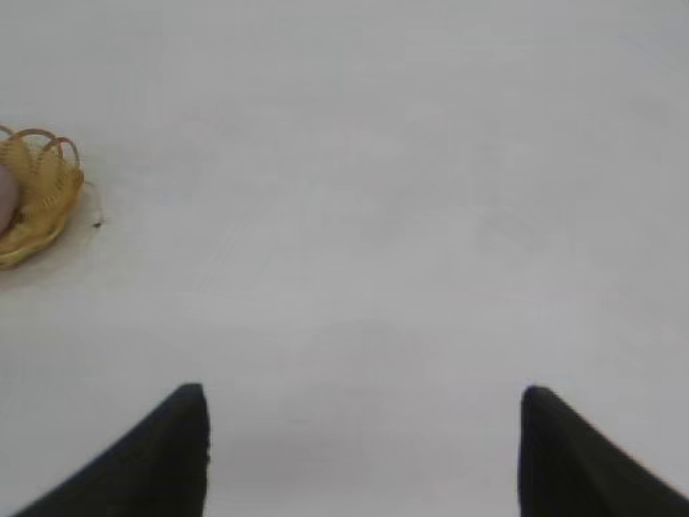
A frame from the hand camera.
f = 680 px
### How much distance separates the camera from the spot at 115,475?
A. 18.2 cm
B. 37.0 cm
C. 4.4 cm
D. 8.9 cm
D

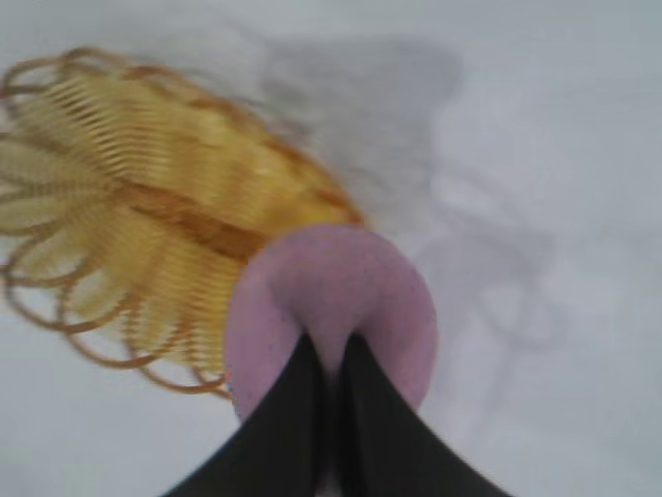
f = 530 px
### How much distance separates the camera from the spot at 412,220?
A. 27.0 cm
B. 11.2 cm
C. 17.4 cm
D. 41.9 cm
A

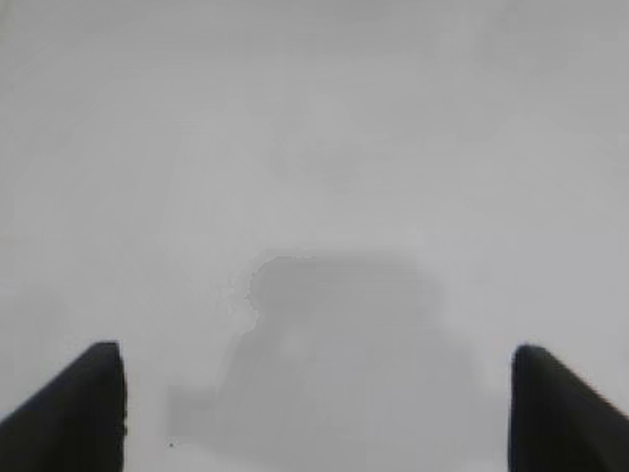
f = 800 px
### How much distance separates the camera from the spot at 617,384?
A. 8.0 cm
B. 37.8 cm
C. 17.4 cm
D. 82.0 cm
B

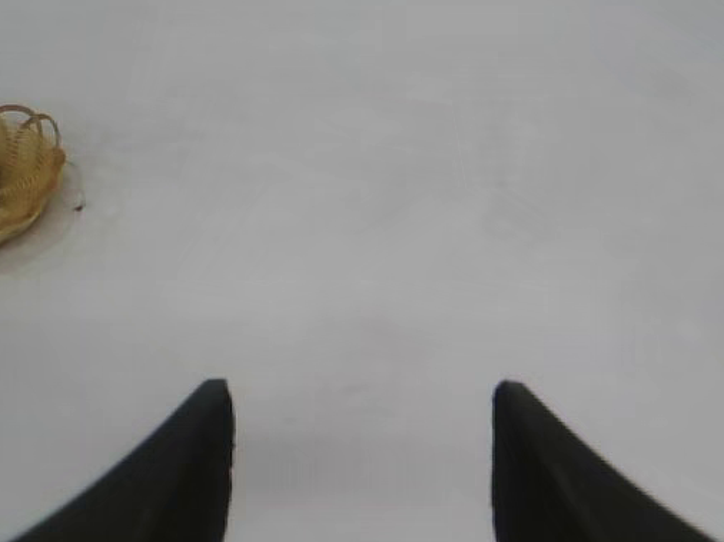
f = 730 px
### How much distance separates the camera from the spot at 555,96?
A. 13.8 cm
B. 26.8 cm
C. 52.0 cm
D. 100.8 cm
C

